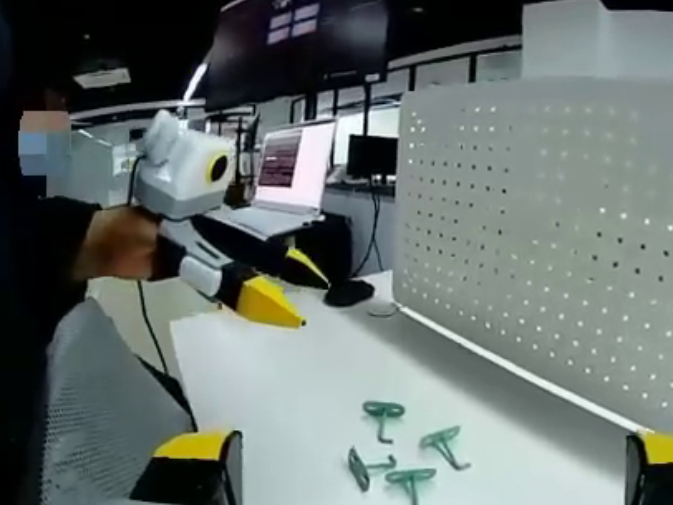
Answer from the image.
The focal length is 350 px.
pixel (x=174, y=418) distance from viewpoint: 327 millimetres
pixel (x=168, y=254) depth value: 243 millimetres
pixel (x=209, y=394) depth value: 390 millimetres
